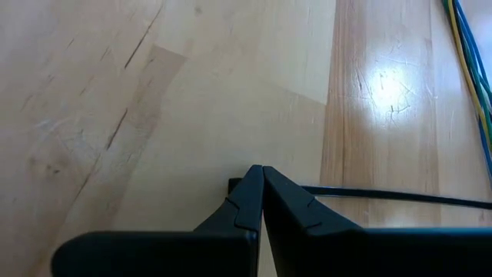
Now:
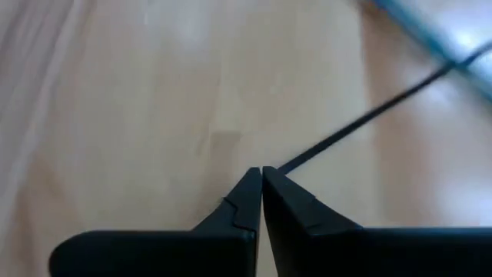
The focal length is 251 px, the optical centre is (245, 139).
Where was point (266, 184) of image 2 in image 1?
on the gripper
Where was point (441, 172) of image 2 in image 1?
[389, 150]
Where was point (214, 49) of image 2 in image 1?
out of view
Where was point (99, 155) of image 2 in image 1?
out of view
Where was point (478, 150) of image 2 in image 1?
[420, 137]
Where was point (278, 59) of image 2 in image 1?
out of view
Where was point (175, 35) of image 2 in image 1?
out of view
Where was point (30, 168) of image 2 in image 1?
out of view
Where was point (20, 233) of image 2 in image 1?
out of view
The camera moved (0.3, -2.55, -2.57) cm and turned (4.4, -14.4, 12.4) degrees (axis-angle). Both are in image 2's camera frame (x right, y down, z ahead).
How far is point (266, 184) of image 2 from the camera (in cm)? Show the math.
In image 1: it moves with the camera, so can't triangulate
Estimated depth ≈ 8.9 cm
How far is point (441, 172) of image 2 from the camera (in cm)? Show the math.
In image 1: (389, 150)
Lens distortion: small
Without the rotation = (389, 150) rotated by (-4.4, 14.4, -12.4) degrees = (490, 128)
Disparity in x = 490 − 441 = 49 px
Pixels from centre = 490 − 245 = 245 px
Depth = (focal length × move right − pixels from centre × move ahead) ÷ disparity = (251 × 0.3 − 245 × (-2.57)) ÷ 49 = (75.3 − (-629.65)) ÷ 49 = 704.95 ÷ 49 = 14.4 cm
